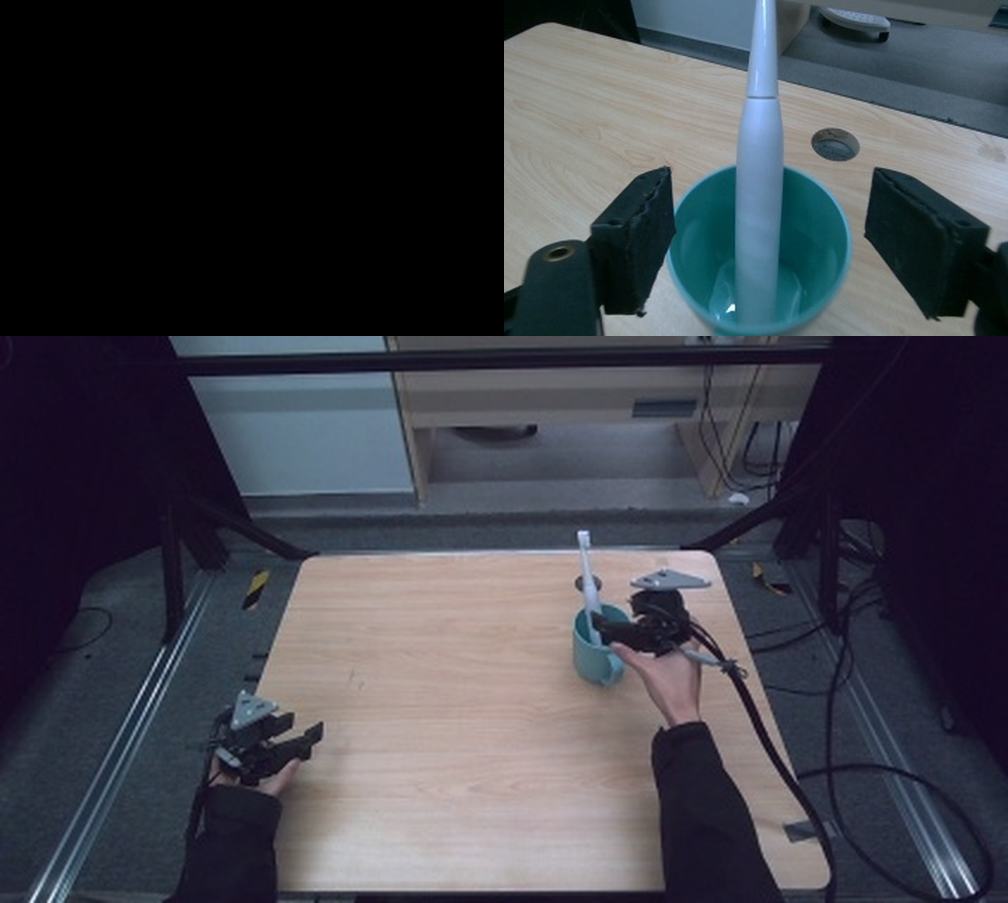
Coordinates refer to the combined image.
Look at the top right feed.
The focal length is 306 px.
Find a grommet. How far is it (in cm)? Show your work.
Location: (834, 143)
Opposite edges: (811, 144), (859, 144)
Size in pixels = 859 - 811 = 48 px
Actual size ≈ 5.0 cm
Distance = focal length × actual size / size in pixels = 306 × 5.0 / 48 = 31.9 cm
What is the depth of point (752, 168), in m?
0.140
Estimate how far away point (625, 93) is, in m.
0.390
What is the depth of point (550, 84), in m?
0.406
